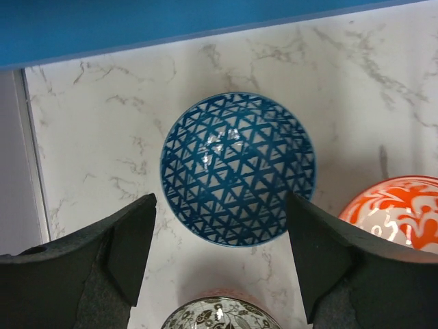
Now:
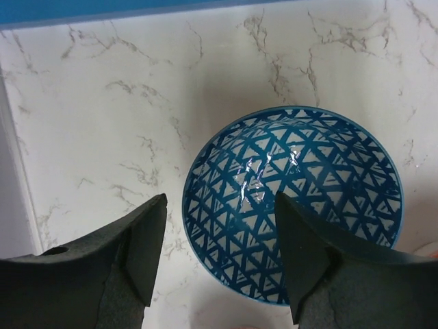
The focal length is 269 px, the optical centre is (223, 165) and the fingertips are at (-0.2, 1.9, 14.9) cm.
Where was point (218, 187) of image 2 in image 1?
[190, 165]
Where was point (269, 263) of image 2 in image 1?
[233, 222]
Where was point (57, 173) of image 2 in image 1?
[66, 171]
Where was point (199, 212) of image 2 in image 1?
[174, 179]
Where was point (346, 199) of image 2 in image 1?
[286, 167]
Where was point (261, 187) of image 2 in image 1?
[224, 166]
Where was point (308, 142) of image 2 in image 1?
[253, 126]
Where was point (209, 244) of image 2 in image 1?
[183, 204]
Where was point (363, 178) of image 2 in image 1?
[292, 146]
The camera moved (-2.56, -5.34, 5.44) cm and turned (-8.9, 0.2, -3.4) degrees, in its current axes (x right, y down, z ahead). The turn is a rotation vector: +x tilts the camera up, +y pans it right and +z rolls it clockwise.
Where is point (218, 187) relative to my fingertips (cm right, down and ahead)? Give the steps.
In image 1: (190, 165)
Lens distortion: small
Without the rotation = (190, 165) rotated by (8.9, -0.2, 3.4) degrees = (190, 121)
Disparity in y = 121 - 187 = -66 px
Pixels from centre = 121 - 165 = -44 px
Depth = (focal length * move down - pixels from centre * move ahead) / disparity = (269 * (-5.34) - (-44) * 5.44) / (-66) = (-1436.46 - (-239.36)) / (-66) = -1197.1 / (-66) = 18.1 cm
Right of the camera = (x - centre x) * depth / focal length = (218 - 223) * 18.1 / 269 = -0.3 cm
Down from the camera = (y - centre y) * depth / focal length = (187 - 165) * 18.1 / 269 = 1.5 cm
From the fingertips = (right, down, depth) - fingertips = (-0.3, 1.5, 18.1) - (-0.2, 1.9, 14.9) = (-0.1, -0.4, 3.2) cm
Is that point where the fingertips would close? no
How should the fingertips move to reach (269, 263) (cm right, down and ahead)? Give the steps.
In image 1: (233, 222)
Lens distortion: small
Without the rotation = (233, 222) rotated by (8.9, -0.2, 3.4) degrees = (230, 180)
Disparity in y = 180 - 263 = -83 px
Pixels from centre = 180 - 165 = 15 px
Depth = (focal length * move down - pixels from centre * move ahead) / disparity = (269 * (-5.34) - 15 * 5.44) / (-83) = (-1436.46 - 81.6) / (-83) = -1518.06 / (-83) = 18.3 cm
Right of the camera = (x - centre x) * depth / focal length = (269 - 223) * 18.3 / 269 = 3.1 cm
Down from the camera = (y - centre y) * depth / focal length = (263 - 165) * 18.3 / 269 = 6.7 cm
From the fingertips = (right, down, depth) - fingertips = (3.1, 6.7, 18.3) - (-0.2, 1.9, 14.9) = (3.3, 4.8, 3.4) cm
Is that point where the fingertips would close? no
